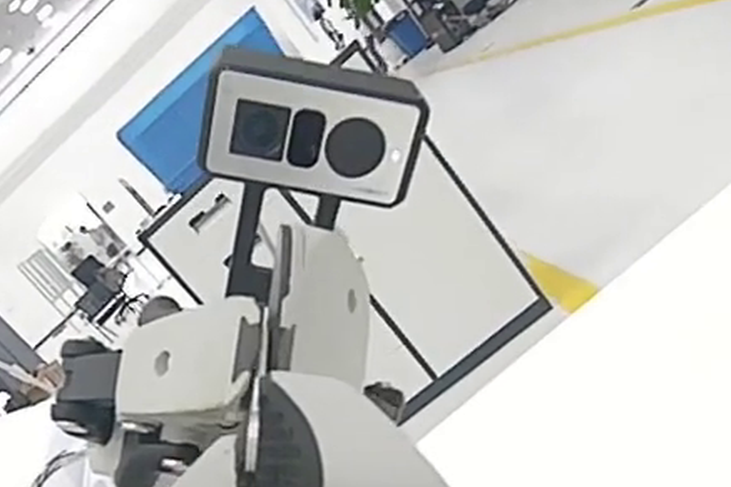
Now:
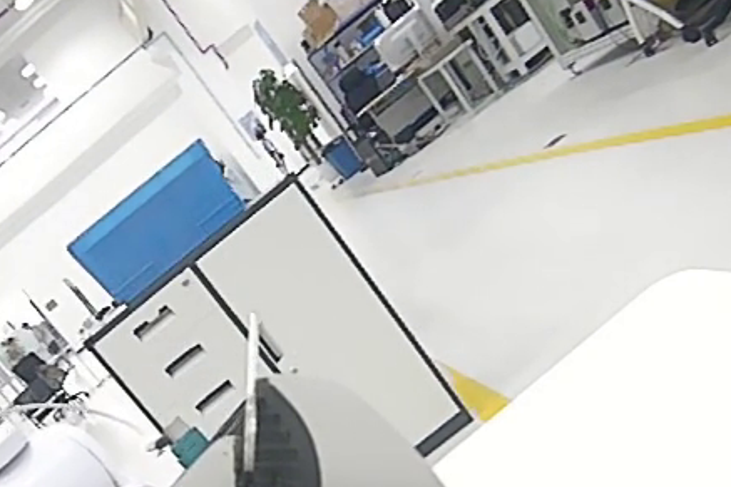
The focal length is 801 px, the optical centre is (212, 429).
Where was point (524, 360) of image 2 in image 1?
[612, 243]
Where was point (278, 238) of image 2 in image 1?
hidden
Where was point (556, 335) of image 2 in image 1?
[647, 212]
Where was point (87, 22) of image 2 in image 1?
out of view
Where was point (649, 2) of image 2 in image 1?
out of view
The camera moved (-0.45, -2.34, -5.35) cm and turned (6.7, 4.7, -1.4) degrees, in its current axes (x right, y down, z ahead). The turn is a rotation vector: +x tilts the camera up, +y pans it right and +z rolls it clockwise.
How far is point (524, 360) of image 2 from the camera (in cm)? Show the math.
Match in image 1: (612, 243)
Lens distortion: small
Corrected for the turn = (612, 243) rotated by (-6.7, -4.7, 1.4) degrees = (529, 353)
Disparity in y = 353 - 360 = -7 px, too small to triangulate
Depth ≈ 248.6 cm
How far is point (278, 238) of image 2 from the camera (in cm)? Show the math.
Match in image 1: hidden, so can't triangulate
Depth ≈ 199.5 cm
